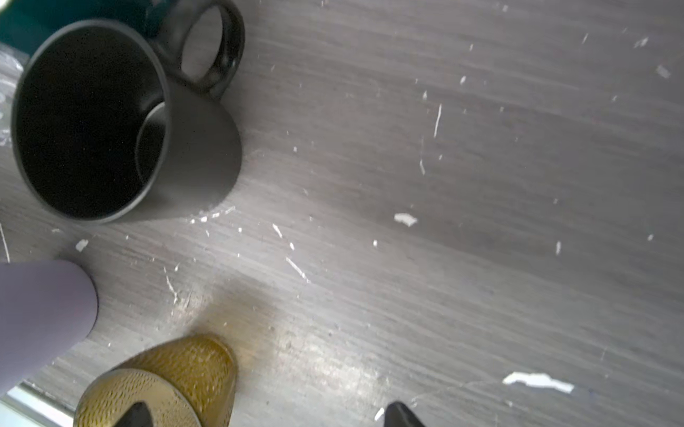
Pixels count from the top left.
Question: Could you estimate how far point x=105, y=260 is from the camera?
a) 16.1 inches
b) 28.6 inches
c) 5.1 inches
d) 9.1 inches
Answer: d

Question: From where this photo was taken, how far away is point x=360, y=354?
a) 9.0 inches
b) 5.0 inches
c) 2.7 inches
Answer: a

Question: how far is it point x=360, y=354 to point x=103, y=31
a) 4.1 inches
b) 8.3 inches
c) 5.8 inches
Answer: b

